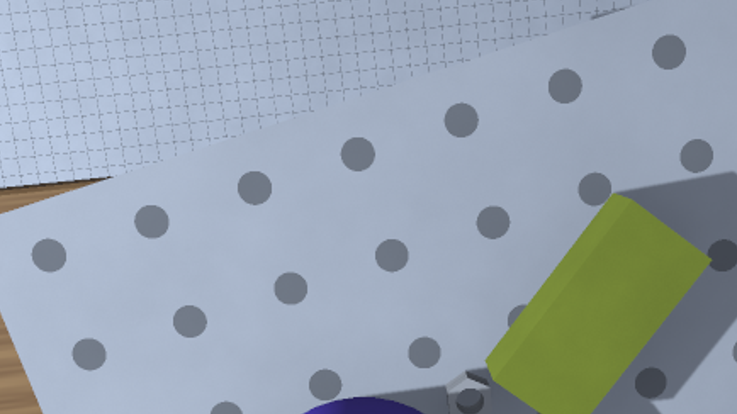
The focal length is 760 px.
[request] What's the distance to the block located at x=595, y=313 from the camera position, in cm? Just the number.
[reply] 32
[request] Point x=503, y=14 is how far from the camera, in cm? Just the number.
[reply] 92
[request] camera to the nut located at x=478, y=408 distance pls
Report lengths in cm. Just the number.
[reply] 34
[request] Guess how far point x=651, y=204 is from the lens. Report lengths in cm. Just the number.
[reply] 34
